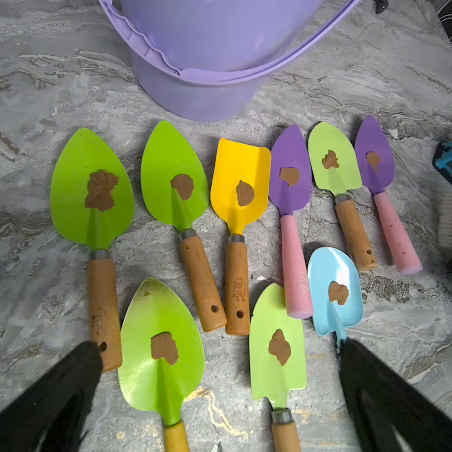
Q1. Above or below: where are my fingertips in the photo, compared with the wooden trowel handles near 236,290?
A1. Below

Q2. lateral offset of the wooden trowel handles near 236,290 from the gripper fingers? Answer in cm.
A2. Right 1.3 cm

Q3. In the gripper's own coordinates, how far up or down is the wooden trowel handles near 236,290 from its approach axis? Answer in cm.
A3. Down 7.7 cm

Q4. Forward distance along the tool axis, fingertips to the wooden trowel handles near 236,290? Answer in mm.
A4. 118 mm

